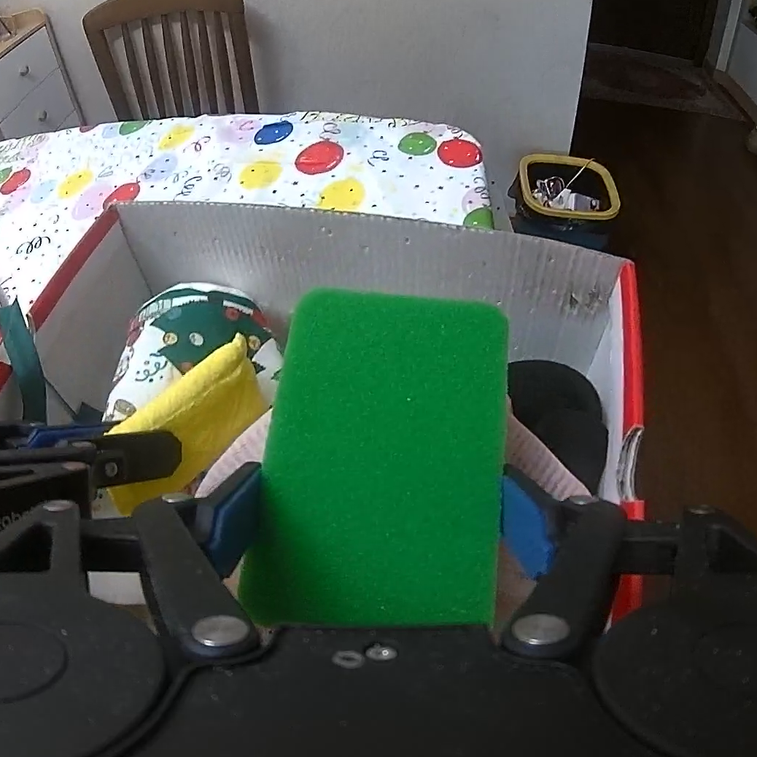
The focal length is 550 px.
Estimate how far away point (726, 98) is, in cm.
206.4
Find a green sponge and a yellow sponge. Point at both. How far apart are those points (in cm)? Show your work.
Green sponge: at (384, 451), depth ≈ 12.8 cm
Yellow sponge: at (214, 402), depth ≈ 22.7 cm
Offset in the image plane ≈ 7.4 cm
Depth offset = 22.7 - 12.8 = 9.9 cm
Total distance = √(offset in the image plane² + depth offset²) = √(7.4² + 9.9²) = 12.4 cm
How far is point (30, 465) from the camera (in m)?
0.125
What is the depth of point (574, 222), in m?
1.158
